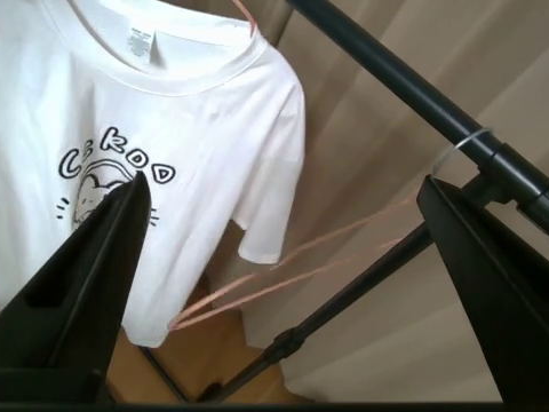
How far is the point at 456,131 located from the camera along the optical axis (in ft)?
0.93

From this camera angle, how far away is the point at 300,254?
1.15 meters

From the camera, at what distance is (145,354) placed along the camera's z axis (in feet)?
4.13

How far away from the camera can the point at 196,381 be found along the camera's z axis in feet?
4.39

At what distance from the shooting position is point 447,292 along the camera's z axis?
81.9 centimetres

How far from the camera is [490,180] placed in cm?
29.2

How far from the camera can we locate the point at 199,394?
130.6 cm

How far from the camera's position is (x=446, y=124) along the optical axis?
0.28 m

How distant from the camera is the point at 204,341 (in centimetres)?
143.7
